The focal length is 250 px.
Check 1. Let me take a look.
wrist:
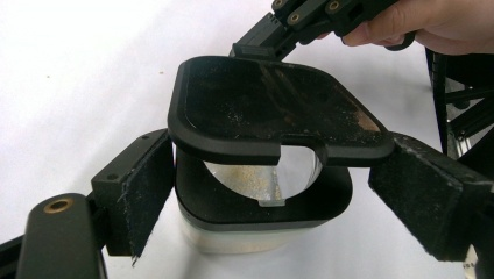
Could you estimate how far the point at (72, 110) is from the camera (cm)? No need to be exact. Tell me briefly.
Around 19cm.
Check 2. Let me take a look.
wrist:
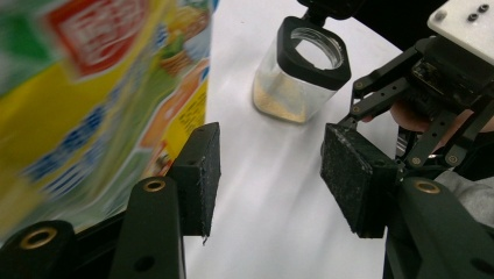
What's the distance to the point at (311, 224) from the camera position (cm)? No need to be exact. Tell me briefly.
I'd say 25cm.
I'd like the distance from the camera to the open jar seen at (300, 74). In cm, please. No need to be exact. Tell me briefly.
Its depth is about 23cm.
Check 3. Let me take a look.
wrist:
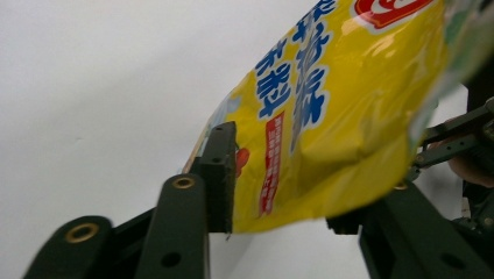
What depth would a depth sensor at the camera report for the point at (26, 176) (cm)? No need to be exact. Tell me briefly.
Maybe 16cm.
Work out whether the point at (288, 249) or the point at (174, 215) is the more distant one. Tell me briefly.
The point at (288, 249) is further away.
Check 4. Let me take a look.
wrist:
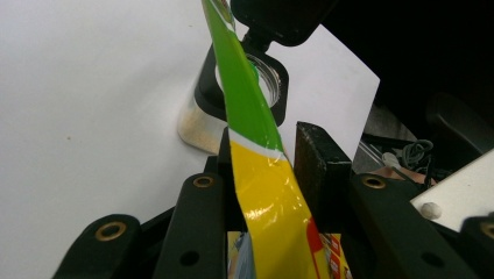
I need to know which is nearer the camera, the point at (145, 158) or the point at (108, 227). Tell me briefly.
I'd say the point at (108, 227).
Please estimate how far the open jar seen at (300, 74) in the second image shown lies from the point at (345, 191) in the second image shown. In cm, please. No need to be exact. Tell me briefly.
Estimated: 16cm.
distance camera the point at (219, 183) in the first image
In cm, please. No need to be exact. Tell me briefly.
It's about 10cm away.
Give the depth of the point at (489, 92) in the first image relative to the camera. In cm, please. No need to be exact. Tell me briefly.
I'd estimate 105cm.
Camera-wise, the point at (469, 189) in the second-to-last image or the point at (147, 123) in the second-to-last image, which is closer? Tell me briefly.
Going with the point at (147, 123) in the second-to-last image.
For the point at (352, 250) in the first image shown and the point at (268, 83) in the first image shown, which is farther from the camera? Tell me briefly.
The point at (352, 250) in the first image shown, by depth.
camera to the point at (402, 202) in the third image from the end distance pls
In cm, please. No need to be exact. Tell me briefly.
About 7cm from the camera.
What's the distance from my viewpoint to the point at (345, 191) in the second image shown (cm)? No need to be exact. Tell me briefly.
Around 8cm.
